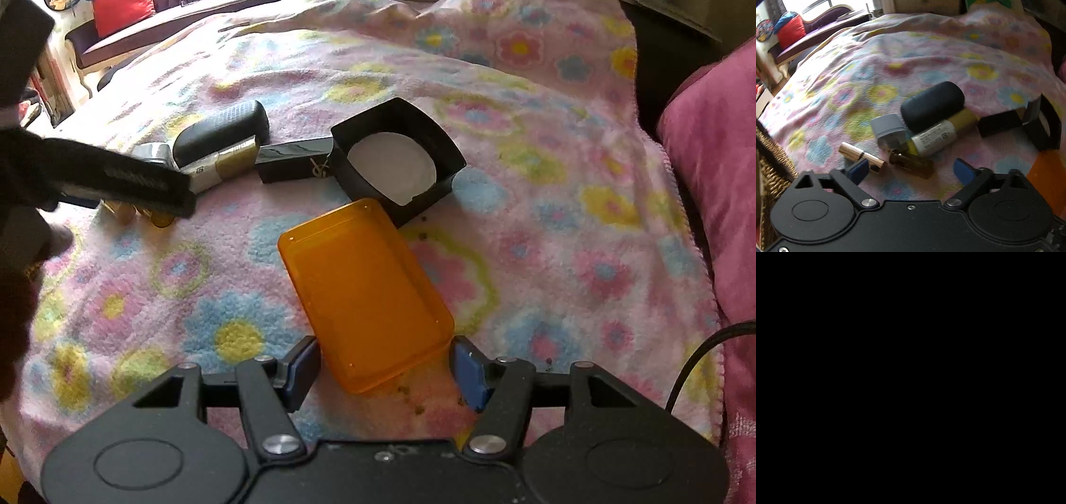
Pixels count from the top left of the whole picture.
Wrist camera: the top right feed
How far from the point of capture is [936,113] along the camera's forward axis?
175mm

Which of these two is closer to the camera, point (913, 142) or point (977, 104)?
point (913, 142)

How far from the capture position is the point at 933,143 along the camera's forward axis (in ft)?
0.530

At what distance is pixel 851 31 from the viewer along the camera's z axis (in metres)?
0.553

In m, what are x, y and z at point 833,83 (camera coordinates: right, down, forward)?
(-0.188, -0.103, 0.296)

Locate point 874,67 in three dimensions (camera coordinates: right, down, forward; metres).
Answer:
(-0.079, -0.123, 0.277)

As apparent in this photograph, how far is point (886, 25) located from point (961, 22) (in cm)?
28.4

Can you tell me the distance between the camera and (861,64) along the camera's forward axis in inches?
11.50

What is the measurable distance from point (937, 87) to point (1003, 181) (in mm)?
147

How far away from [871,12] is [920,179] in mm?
1226

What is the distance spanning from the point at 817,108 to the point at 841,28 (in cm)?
112.8

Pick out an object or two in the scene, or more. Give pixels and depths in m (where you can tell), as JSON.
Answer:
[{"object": "white-and-gold tube", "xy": [934, 137], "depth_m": 0.164}, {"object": "gold lipstick", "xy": [862, 156]}, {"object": "woven basket", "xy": [773, 155]}, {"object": "grey cap", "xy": [888, 129], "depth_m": 0.164}, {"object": "dark blue case", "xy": [932, 106], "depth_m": 0.177}, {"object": "flowered blanket", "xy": [853, 93], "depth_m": 0.250}]

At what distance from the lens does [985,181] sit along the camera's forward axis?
76 millimetres

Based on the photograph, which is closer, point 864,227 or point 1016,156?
point 864,227

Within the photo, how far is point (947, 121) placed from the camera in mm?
172

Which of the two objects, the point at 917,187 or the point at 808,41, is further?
the point at 808,41

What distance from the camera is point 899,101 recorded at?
226 mm

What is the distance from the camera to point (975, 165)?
15.3 centimetres
